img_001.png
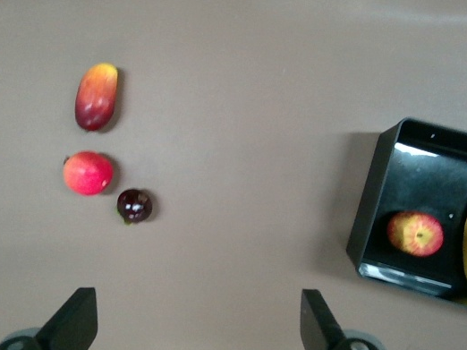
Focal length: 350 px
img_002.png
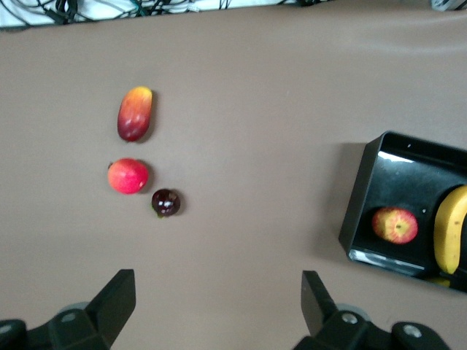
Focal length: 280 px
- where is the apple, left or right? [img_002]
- right
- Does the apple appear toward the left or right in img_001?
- right
